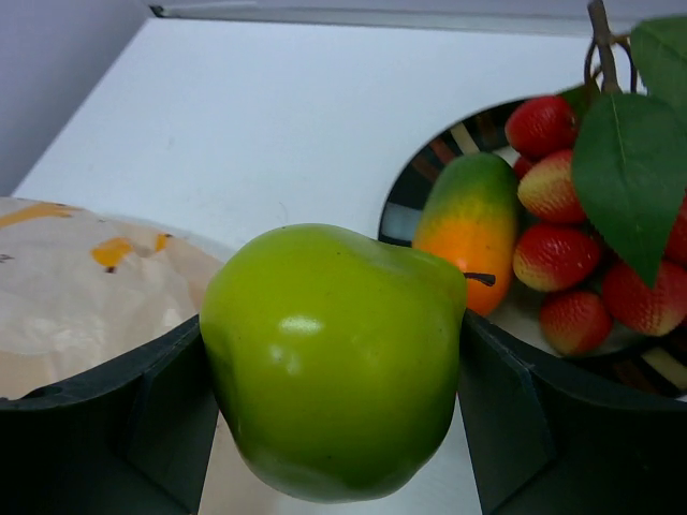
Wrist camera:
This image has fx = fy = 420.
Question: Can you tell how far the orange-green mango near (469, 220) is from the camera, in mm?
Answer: 235 mm.

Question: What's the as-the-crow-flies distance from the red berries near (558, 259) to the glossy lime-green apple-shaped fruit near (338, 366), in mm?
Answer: 164 mm.

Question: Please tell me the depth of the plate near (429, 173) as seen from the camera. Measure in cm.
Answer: 31.1 cm.

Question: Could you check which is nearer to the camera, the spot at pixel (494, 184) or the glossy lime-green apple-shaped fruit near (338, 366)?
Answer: The glossy lime-green apple-shaped fruit near (338, 366).

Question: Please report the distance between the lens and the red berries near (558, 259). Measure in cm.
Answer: 21.0 cm.

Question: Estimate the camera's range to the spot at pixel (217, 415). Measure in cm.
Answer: 12.8 cm.

